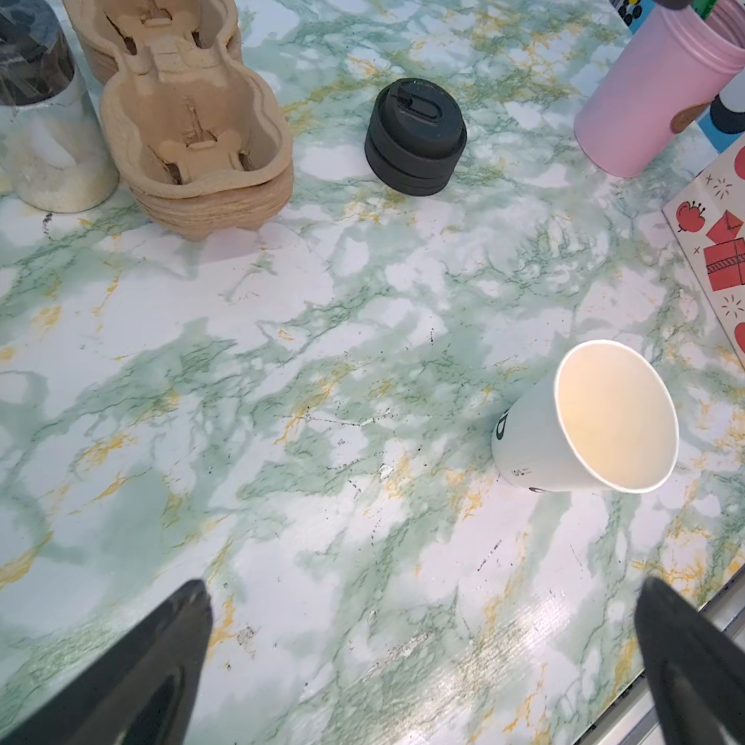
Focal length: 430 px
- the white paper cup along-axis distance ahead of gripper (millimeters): 208
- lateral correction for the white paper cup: right
